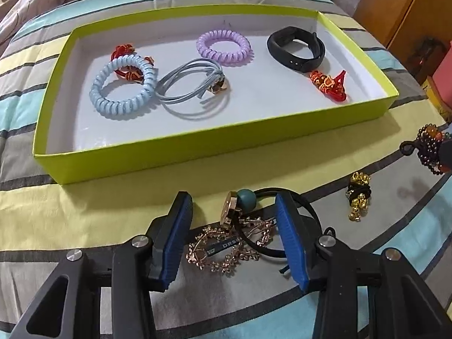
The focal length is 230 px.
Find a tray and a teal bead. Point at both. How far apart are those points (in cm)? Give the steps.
Tray: pixel (271, 103), depth ≈ 17.6 cm
Teal bead: pixel (246, 197), depth ≈ 12.2 cm
Difference across the image ≈ 6.3 cm
Depth difference = 17.6 − 12.2 = 5.4 cm
Straight-line distance = √(difference across the image² + depth difference²) = √(6.3² + 5.4²) = 8.3 cm
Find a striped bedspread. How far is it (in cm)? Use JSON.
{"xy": [242, 308], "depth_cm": 9.5}
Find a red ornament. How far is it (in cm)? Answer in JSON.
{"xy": [333, 88], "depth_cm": 18.8}
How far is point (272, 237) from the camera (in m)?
0.12
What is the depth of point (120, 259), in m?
0.06
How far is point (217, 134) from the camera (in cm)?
12.2
